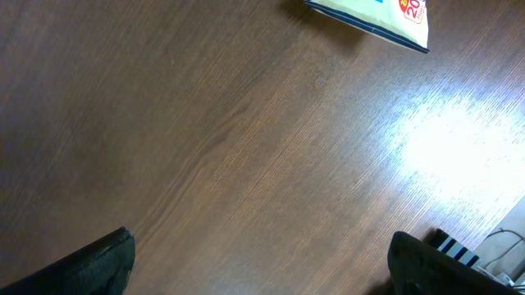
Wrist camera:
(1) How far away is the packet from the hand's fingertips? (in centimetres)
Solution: 28.0
